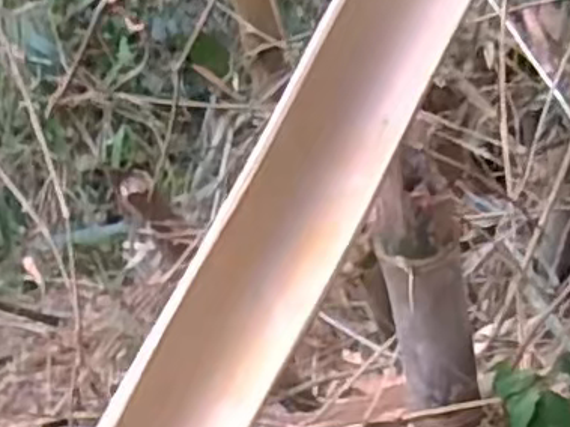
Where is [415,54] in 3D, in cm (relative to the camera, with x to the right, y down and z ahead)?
(5.4, -6.6, 36.8)

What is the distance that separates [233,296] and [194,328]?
2.1cm

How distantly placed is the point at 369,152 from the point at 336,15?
56 mm

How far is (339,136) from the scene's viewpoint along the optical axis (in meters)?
0.362

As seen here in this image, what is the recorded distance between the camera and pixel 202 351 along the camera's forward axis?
33.9 centimetres

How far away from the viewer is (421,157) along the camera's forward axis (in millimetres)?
780

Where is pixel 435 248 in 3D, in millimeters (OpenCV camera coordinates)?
(136, 32, 795)

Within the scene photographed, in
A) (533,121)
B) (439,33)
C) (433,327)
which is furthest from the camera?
(533,121)

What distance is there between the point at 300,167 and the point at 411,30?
0.247ft

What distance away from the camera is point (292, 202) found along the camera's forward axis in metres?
0.355

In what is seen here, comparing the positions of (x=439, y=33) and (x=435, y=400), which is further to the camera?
(x=435, y=400)

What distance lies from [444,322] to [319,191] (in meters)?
0.536

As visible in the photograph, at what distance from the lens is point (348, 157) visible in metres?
0.361

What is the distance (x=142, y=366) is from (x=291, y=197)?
87mm

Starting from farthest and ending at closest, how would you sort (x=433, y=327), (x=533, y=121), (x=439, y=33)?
1. (x=533, y=121)
2. (x=433, y=327)
3. (x=439, y=33)

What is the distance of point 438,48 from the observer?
0.366 meters

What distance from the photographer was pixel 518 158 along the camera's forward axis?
1.660m

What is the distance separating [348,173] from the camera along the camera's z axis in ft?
1.180

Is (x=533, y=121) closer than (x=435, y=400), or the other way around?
(x=435, y=400)

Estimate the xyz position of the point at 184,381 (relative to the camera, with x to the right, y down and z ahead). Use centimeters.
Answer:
(-3.8, 6.3, 33.6)

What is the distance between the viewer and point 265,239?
351mm

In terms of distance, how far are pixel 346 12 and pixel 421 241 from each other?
0.454 meters
